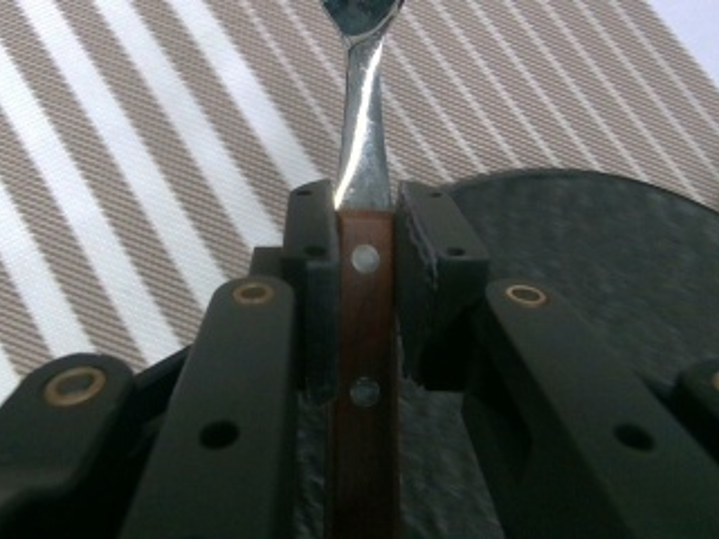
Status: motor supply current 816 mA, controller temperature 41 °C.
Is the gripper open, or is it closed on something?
The gripper is closed on the handle of a utensil.
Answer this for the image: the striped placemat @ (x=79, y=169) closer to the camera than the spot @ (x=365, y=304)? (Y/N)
N
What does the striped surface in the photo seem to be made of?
It seems to be made of a woven material.
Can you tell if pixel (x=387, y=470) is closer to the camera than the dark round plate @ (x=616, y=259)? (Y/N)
Y
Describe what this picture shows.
A dark gripper holds a metal utensil with a brown, wood-like handle above a dark, curved-edged surface and a brown and white striped mat.
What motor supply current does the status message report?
816 mA
